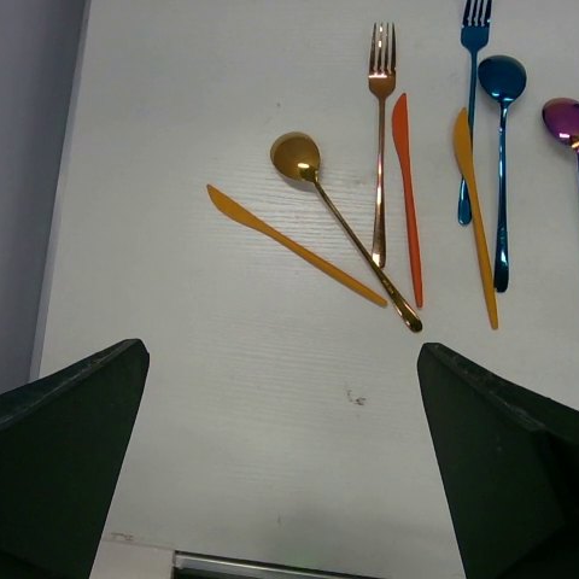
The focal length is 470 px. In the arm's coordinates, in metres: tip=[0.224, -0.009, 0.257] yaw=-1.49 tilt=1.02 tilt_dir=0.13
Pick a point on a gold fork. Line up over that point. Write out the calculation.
Gold fork: pixel (382, 41)
Where the gripper would land: (317, 356)
Gap right in the picture ≈ 0.057 m
Gap up in the picture ≈ 0.273 m
Picture right, in the arm's axes = (cos(yaw), sin(yaw)) = (cos(-1.49), sin(-1.49)) = (0.081, -0.997)
Picture up, in the arm's axes = (-sin(yaw), cos(yaw)) = (0.997, 0.081)
Move = gap right × picture right + gap up × picture up = 0.057 × (0.081, -0.997) + 0.273 × (0.997, 0.081) = (0.277, -0.035) m
Target = tip + move = (0.224, -0.009) + (0.277, -0.035) = (0.501, -0.044) m
Distance to move = √(0.277² + (-0.035)²) = 0.279 m
Lined up to begin with (within 0.02 m)? 0.279 ≥ 0.02, so no
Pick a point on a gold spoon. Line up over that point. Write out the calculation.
Gold spoon: pixel (294, 151)
Where the gripper would land: (317, 356)
Gap right in the picture ≈ -0.019 m
Gap up in the picture ≈ 0.173 m
Picture right, in the arm's axes = (cos(yaw), sin(yaw)) = (cos(-1.49), sin(-1.49)) = (0.081, -0.997)
Picture up, in the arm's axes = (-sin(yaw), cos(yaw)) = (0.997, 0.081)
Move = gap right × picture right + gap up × picture up = -0.019 × (0.081, -0.997) + 0.173 × (0.997, 0.081) = (0.171, 0.033) m
Target = tip + move = (0.224, -0.009) + (0.171, 0.033) = (0.395, 0.024) m
Distance to move = √(0.171² + 0.033²) = 0.174 m
Lined up to begin with (within 0.02 m)? 0.174 ≥ 0.02, so no
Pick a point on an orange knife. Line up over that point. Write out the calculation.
Orange knife: pixel (402, 139)
Where the gripper would land: (317, 356)
Gap right in the picture ≈ 0.073 m
Gap up in the picture ≈ 0.185 m
Picture right, in the arm's axes = (cos(yaw), sin(yaw)) = (cos(-1.49), sin(-1.49)) = (0.081, -0.997)
Picture up, in the arm's axes = (-sin(yaw), cos(yaw)) = (0.997, 0.081)
Move = gap right × picture right + gap up × picture up = 0.073 × (0.081, -0.997) + 0.185 × (0.997, 0.081) = (0.190, -0.058) m
Target = tip + move = (0.224, -0.009) + (0.190, -0.058) = (0.414, -0.067) m
Distance to move = √(0.190² + (-0.058)²) = 0.199 m
Lined up to begin with (within 0.02 m)? 0.199 ≥ 0.02, so no
